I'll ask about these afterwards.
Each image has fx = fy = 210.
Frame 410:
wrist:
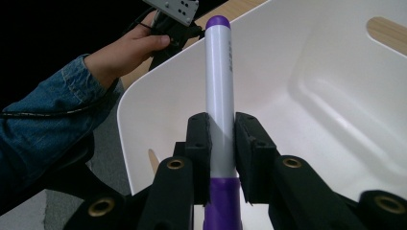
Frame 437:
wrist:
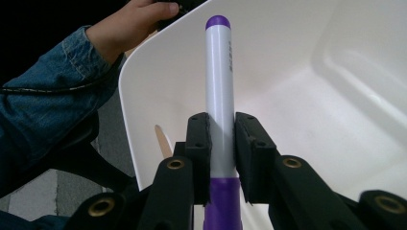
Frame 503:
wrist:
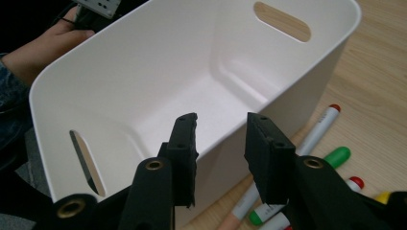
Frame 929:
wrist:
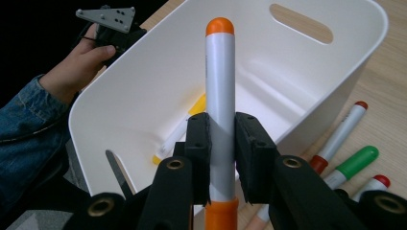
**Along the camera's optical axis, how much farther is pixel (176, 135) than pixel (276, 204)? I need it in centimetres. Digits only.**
24.7

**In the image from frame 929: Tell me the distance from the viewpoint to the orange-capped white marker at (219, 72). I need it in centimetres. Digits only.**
9.2

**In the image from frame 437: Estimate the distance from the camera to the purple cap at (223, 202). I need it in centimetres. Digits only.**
8.6

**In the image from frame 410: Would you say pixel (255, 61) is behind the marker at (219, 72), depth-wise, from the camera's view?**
Yes.

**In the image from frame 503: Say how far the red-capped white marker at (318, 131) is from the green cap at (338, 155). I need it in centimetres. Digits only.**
3.3

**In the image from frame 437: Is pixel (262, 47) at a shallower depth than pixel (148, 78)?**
No.

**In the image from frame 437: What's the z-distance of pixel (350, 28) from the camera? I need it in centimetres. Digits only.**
22.7

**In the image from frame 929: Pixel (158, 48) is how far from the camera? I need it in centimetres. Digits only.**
24.7

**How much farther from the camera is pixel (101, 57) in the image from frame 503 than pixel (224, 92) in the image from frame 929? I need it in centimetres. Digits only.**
13.8

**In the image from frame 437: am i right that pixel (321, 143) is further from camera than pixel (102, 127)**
No.

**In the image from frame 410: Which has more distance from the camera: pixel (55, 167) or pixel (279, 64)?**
pixel (55, 167)

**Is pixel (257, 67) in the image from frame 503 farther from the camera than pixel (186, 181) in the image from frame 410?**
Yes.

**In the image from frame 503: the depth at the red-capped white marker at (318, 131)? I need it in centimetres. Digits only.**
24.7

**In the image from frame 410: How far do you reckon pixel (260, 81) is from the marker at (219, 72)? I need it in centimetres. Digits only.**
18.4

